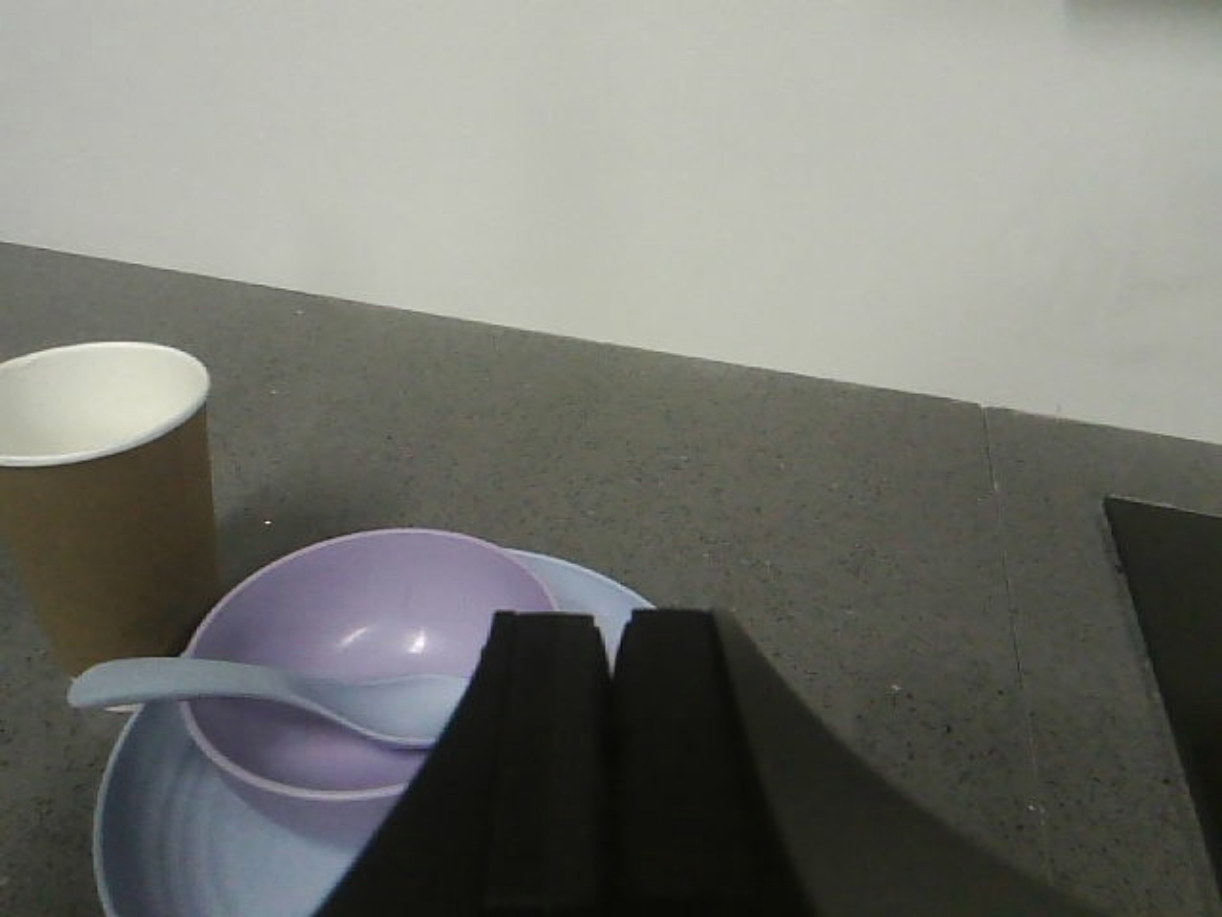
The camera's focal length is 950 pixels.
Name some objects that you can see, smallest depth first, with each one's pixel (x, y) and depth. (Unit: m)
1. light blue plate: [170, 839]; 0.326 m
2. brown paper cup: [107, 511]; 0.337 m
3. light blue spoon: [411, 711]; 0.384 m
4. purple bowl: [367, 604]; 0.405 m

